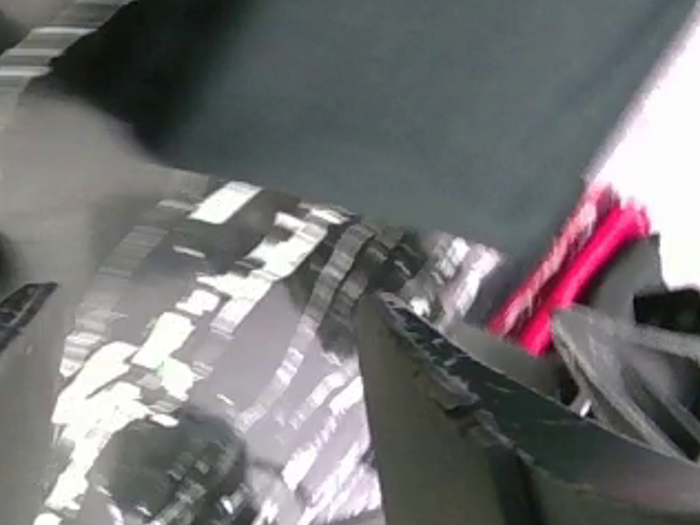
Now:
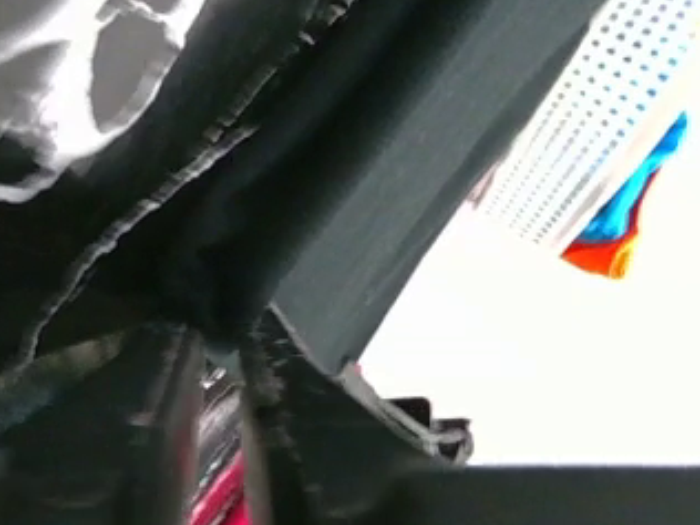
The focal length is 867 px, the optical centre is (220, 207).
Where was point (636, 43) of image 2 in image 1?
out of view
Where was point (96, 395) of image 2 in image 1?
on the gripper
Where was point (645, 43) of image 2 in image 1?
out of view
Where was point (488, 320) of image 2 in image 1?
out of view
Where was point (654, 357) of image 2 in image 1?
out of view
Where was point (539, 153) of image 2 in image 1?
out of view
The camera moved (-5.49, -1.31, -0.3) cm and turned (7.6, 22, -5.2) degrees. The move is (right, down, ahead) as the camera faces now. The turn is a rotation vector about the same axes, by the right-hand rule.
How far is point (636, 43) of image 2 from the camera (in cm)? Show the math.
Match in image 1: out of view, so can't triangulate
Depth ≈ 57.6 cm
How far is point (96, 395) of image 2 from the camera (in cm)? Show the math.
Match in image 1: it moves with the camera, so can't triangulate
Depth ≈ 9.7 cm
